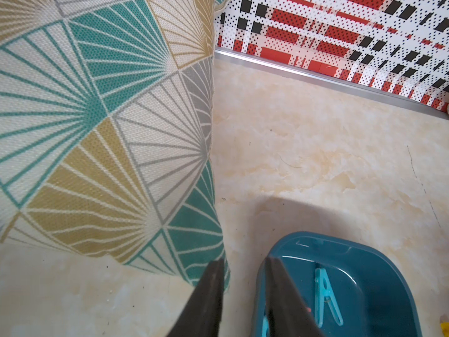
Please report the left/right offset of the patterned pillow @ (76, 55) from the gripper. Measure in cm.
Left 11.2 cm.
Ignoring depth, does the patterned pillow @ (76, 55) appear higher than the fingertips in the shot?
Yes.
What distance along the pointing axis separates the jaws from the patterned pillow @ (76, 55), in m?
Approximately 0.091 m.
